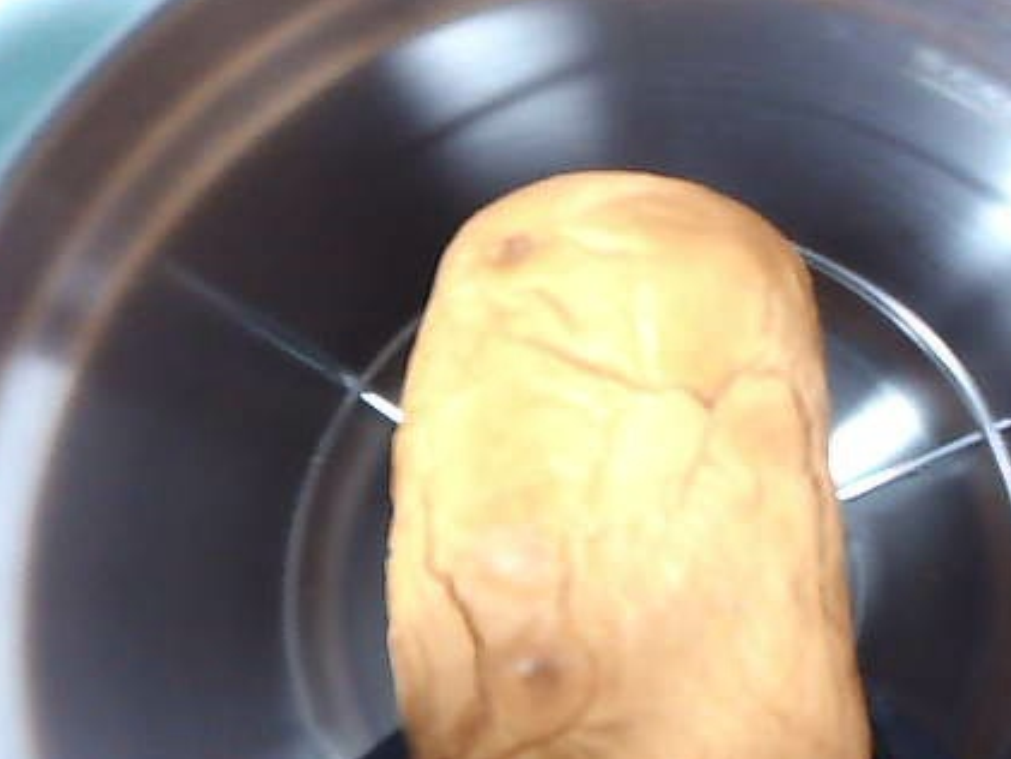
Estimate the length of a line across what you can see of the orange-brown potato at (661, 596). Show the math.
Real size ≈ 4.3 cm
Endpoints: (391, 626), (847, 576)
Apparent size = sqrt((847 - 391)^2 + (626 - 576)^2) = 459 px
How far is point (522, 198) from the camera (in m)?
0.112
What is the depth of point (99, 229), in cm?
12.1
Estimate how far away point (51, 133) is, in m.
0.113
